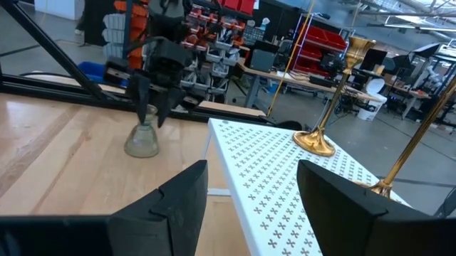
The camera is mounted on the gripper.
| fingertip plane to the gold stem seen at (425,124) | 10.4 centimeters |
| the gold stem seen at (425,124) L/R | Right |
